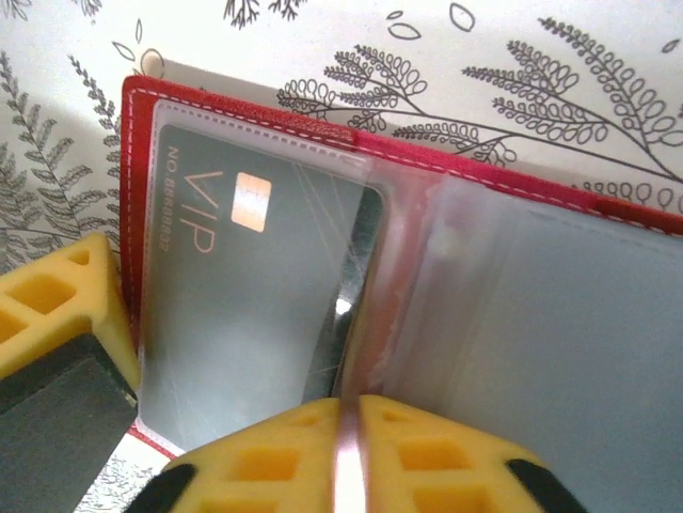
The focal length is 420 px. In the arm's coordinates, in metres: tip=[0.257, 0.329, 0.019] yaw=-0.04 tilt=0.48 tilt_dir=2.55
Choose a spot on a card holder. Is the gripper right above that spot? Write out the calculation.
Card holder: at (510, 301)
Going straight down, the gripper lands at: (350, 413)
Error right in the image ≈ 0.032 m
Error up in the image ≈ 0.029 m
Image right, in the arm's axes = (cos(yaw), sin(yaw)) = (cos(-0.04), sin(-0.04)) = (0.999, -0.040)
Image up, in the arm's axes = (-sin(yaw), cos(yaw)) = (0.040, 0.999)
Move = error right × image right + error up × image up = 0.032 × (0.999, -0.040) + 0.029 × (0.040, 0.999) = (0.033, 0.028) m
Goal = tip + move = (0.257, 0.329) + (0.033, 0.028) = (0.290, 0.357) m
Distance to move = √(0.033² + 0.028²) = 0.043 m
Lined up (within 0.02 m)? 0.043 ≥ 0.02, so no
